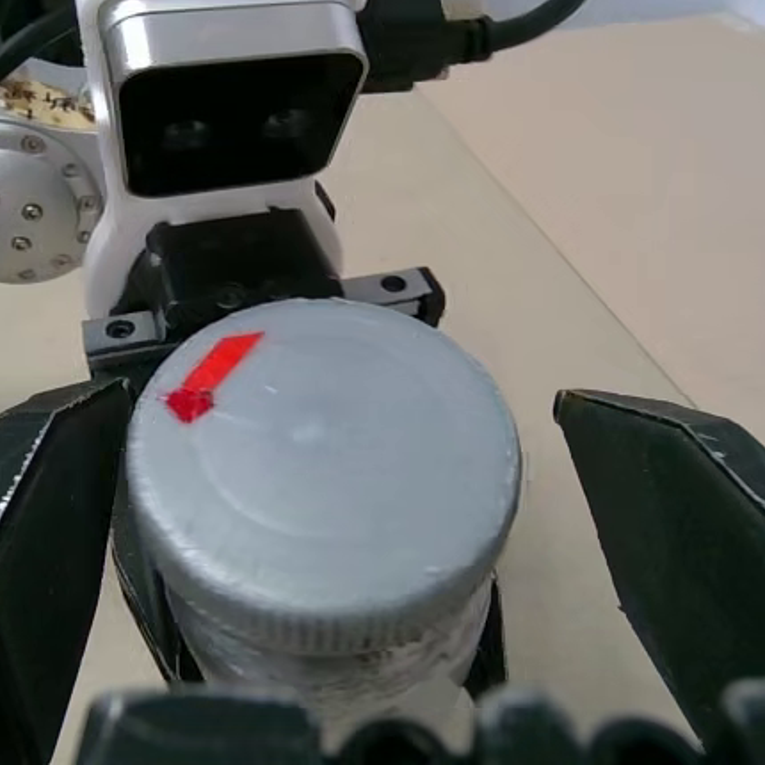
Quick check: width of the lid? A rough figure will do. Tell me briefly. Approximately 46 mm.
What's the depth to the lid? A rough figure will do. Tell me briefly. Depth: 82 mm.
